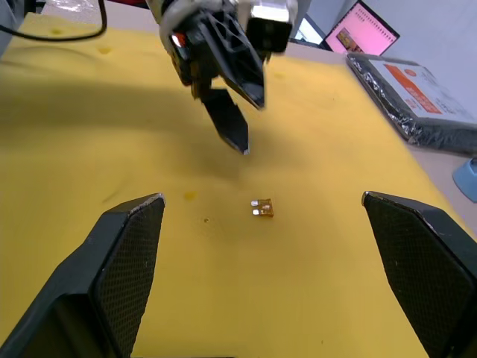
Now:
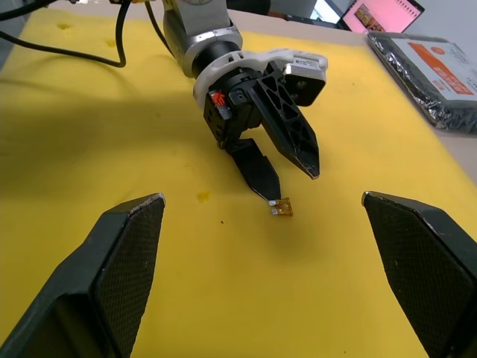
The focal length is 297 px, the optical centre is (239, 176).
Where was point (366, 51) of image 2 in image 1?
[345, 70]
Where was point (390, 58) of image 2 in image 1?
[368, 77]
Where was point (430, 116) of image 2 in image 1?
[403, 132]
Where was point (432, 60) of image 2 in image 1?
[405, 80]
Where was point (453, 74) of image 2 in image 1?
[424, 95]
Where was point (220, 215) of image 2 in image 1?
[206, 214]
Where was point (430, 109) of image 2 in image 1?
[403, 125]
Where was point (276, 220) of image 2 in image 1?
[258, 220]
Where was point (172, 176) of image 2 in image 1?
[160, 176]
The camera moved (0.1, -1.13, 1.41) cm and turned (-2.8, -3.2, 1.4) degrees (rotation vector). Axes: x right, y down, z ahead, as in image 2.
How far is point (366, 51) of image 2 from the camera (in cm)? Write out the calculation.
Match in image 1: (345, 70)
Lens distortion: small
Corrected for the turn = (345, 70) rotated by (2.8, 3.2, -1.4) degrees = (363, 48)
Shift in x = 363 − 366 = -3 px, too small to triangulate
Depth ≈ 50.5 cm
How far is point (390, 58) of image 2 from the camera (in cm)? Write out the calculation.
Match in image 1: (368, 77)
Lens distortion: small
Corrected for the turn = (368, 77) rotated by (2.8, 3.2, -1.4) degrees = (388, 54)
Shift in y = 54 − 58 = -4 px, too small to triangulate
Depth ≈ 52.5 cm
